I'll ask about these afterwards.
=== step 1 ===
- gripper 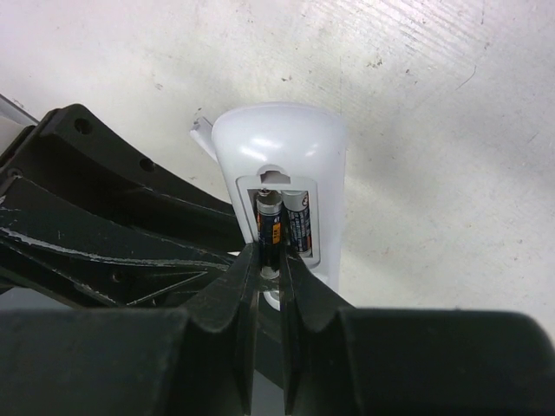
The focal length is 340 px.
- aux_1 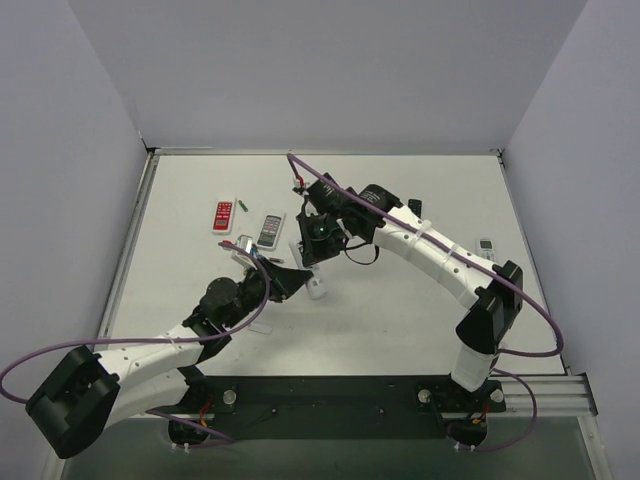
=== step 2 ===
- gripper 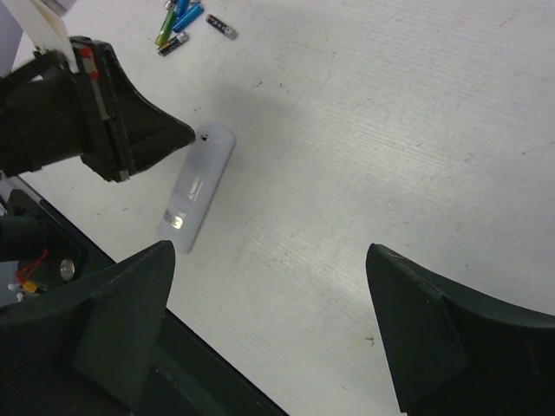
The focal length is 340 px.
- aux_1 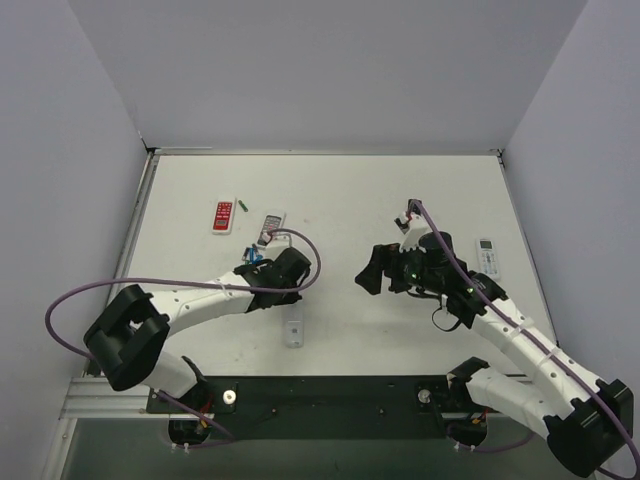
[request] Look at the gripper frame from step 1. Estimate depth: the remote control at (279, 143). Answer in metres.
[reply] The depth is 0.105 metres.
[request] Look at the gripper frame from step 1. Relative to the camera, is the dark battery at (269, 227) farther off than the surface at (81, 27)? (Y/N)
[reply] N
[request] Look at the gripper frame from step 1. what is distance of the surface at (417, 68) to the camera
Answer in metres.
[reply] The camera is 0.273 metres from the surface at (417, 68).
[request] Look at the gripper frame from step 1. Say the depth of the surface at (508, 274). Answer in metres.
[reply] The camera is 0.308 metres from the surface at (508, 274).
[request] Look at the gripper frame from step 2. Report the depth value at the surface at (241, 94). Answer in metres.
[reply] Approximately 0.353 metres.
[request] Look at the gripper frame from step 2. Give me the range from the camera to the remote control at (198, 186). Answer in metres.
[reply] That's 0.349 metres.
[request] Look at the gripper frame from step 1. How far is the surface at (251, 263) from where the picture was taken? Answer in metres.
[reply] It's about 0.112 metres away.
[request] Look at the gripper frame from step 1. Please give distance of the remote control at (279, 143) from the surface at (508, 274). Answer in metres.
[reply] roughly 0.304 metres
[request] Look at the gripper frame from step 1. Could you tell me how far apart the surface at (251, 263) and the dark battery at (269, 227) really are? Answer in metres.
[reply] About 0.023 metres apart.
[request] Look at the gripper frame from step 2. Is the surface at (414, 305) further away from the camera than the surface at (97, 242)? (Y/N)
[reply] N
